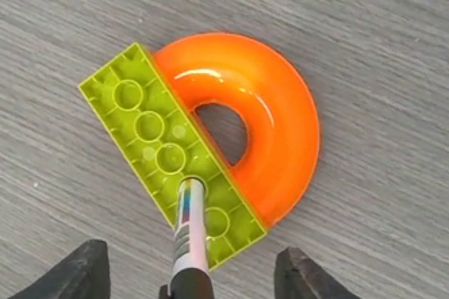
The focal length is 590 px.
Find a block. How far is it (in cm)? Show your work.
Pixel: (168, 148)
Opposite edges: (109, 62), (238, 252)
Size in pixels = √((238 - 109)² + (252 - 62)²) = 230 px
Actual size ≈ 9.6 cm
Distance from the camera = focal length × actual size / size in pixels = 590 × 9.6 / 230 = 24.6 cm
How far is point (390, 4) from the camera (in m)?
0.26
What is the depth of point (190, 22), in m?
0.27
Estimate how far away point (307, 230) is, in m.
0.27
